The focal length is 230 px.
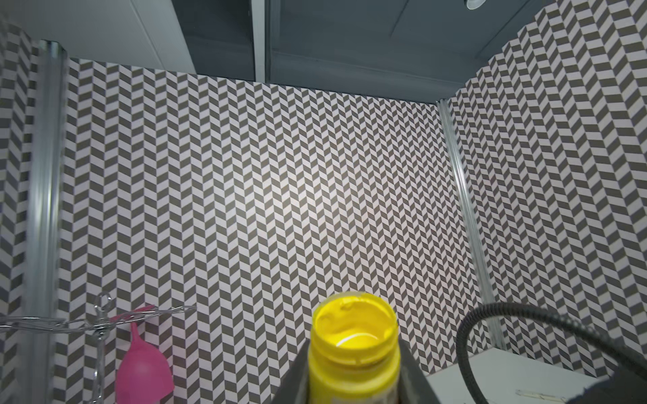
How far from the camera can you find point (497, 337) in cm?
78.0

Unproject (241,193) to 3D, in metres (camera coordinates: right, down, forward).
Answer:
(-0.272, -0.058, 0.601)

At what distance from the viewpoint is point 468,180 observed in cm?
86.1

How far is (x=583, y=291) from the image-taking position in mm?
591

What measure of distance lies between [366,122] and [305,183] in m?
0.309

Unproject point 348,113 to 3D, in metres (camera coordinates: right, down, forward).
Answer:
(0.018, -0.329, 0.763)

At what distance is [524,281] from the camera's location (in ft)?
2.352

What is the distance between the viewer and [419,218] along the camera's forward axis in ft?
2.642

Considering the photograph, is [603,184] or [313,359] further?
[603,184]

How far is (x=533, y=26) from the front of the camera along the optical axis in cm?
64.1

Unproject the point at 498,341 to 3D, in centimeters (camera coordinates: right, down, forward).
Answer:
(53.0, 40.0, 77.9)

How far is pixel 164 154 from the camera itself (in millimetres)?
548

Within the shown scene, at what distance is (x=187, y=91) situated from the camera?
0.586 metres

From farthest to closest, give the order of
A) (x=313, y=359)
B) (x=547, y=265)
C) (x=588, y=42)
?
1. (x=547, y=265)
2. (x=588, y=42)
3. (x=313, y=359)

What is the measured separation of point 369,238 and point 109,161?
0.673 m

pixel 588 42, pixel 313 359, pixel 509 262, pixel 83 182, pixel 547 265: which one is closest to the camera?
pixel 313 359

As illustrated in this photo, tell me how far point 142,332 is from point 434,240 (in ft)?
2.776

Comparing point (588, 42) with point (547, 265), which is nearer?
point (588, 42)

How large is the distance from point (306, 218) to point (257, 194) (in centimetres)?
14.8

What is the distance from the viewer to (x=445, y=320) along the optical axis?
30.48 inches

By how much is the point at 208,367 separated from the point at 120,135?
0.539m

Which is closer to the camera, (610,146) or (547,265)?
(610,146)

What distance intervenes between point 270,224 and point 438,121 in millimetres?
752
